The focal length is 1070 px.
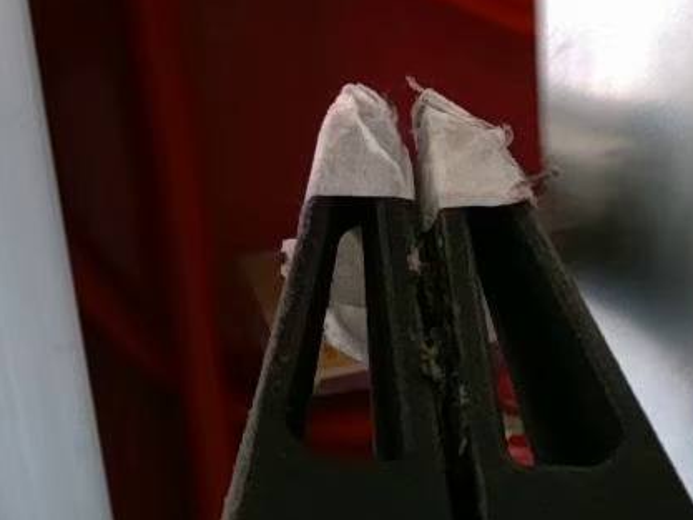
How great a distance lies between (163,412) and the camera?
467mm

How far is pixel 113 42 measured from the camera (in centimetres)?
40.6

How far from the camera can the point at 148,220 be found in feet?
1.438

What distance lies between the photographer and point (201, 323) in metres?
0.456

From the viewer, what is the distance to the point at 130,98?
1.365ft

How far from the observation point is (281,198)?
0.487 metres

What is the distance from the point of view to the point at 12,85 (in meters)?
0.285

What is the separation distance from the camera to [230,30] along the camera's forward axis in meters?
0.456
